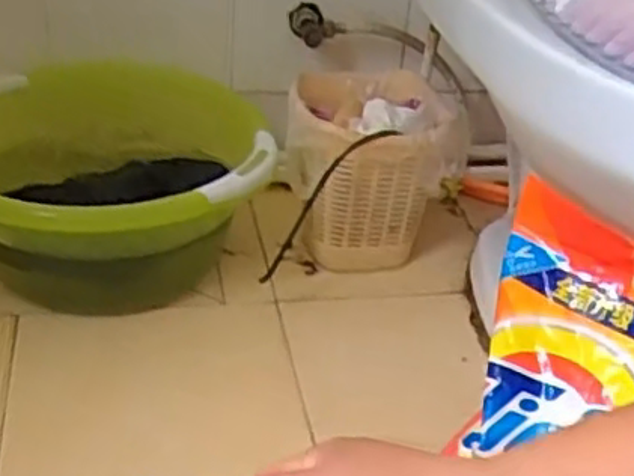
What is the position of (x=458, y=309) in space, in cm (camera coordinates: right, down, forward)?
(17.6, 8.9, 112.4)

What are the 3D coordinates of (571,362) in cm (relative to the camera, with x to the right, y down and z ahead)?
(21.3, 10.4, 76.0)

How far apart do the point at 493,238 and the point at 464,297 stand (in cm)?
9.6

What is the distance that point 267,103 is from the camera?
138.1 centimetres

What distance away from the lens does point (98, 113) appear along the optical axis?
1206mm

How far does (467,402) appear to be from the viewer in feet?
3.284

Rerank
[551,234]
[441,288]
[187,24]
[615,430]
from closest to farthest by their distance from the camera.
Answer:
[615,430] < [551,234] < [441,288] < [187,24]

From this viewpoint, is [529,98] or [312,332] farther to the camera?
[312,332]

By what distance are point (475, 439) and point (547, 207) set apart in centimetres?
21.0

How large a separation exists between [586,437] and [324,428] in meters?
0.654

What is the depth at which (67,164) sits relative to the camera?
122.8cm

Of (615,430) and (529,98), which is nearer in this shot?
(615,430)

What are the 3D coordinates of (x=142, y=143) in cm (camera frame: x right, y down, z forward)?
(-24.5, -13.2, 124.5)

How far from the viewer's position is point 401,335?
1.068 metres

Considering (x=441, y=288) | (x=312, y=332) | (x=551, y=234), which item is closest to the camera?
(x=551, y=234)

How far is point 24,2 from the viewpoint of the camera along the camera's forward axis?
1.276 meters

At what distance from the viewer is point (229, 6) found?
1285 mm

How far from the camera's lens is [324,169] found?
3.501 ft

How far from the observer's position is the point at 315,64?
4.329 feet

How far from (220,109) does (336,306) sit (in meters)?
0.328

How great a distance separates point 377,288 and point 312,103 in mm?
267

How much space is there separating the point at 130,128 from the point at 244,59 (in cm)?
21.7

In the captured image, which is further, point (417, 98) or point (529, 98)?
point (417, 98)
